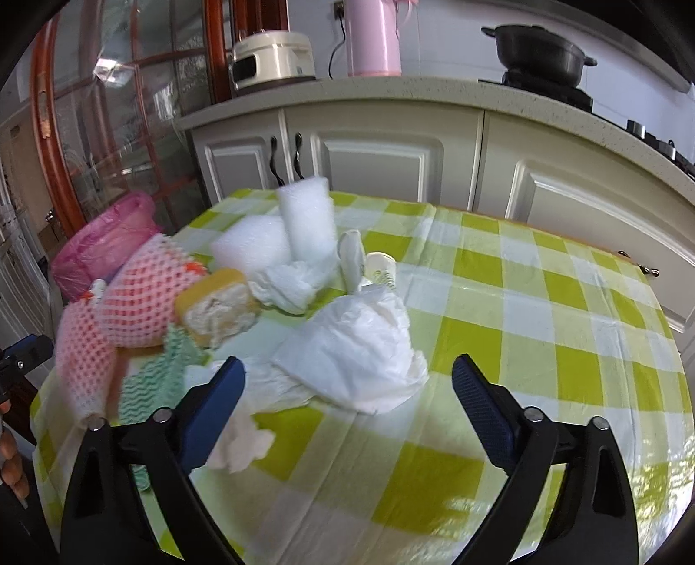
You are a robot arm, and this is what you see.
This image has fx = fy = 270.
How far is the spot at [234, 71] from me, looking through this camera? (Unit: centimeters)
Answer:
57.8 centimeters
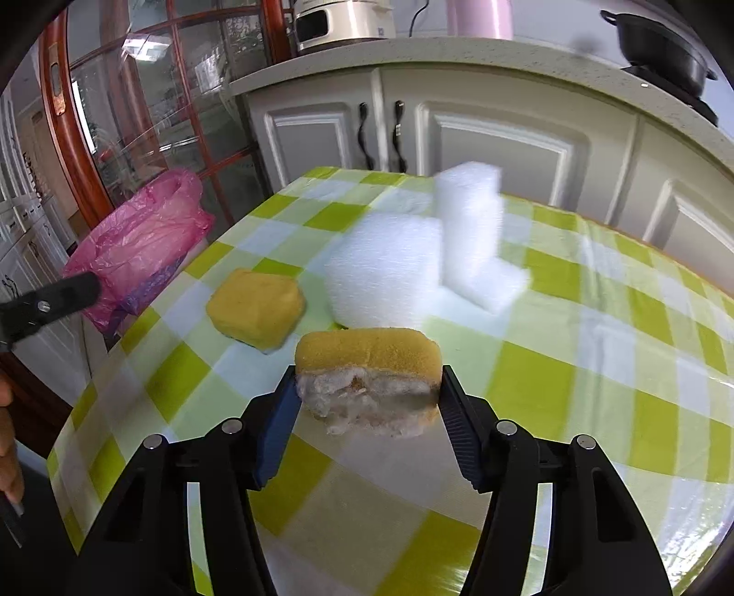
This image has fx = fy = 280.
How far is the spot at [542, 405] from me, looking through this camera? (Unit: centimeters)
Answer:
13.6 centimeters
